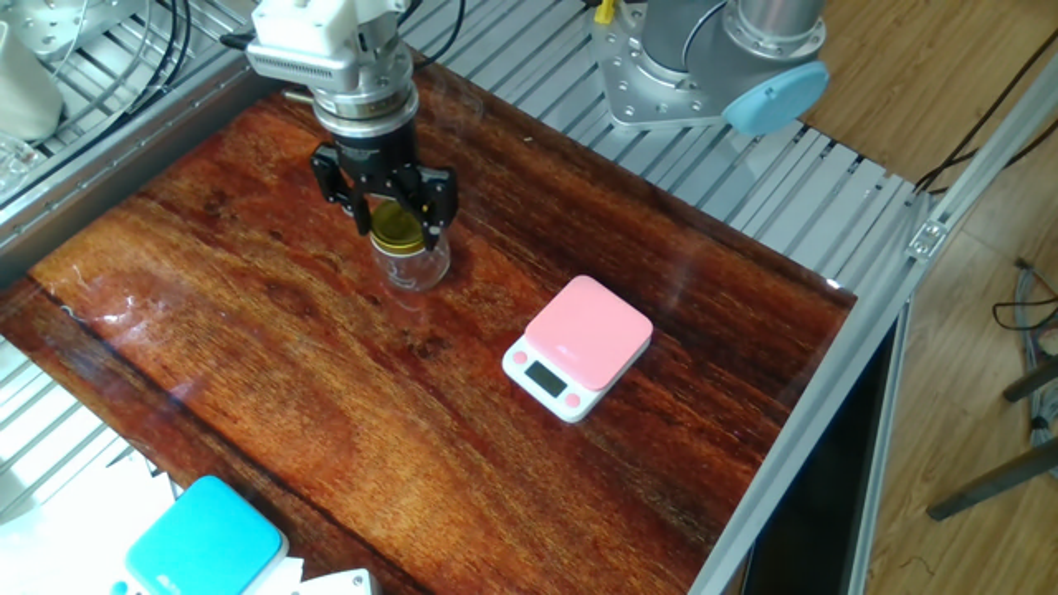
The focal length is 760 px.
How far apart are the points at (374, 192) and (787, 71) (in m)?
0.46
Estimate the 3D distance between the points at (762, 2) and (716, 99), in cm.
13.9
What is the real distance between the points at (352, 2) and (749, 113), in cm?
48.2
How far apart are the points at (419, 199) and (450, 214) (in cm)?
3.3
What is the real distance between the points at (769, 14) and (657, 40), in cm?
20.9
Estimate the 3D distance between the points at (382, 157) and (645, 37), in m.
0.49
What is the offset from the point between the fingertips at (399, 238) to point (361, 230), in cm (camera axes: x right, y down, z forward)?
-3.8, -0.8, -0.7
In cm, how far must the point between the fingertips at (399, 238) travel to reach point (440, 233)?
5.2
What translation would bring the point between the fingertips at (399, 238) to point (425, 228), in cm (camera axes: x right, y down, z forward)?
3.3, -0.6, -4.3
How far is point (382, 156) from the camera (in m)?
0.66
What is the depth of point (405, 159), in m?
0.68
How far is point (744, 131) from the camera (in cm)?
88.9
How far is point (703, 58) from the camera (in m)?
0.90
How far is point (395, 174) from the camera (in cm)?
70.2
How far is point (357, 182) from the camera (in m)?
0.71
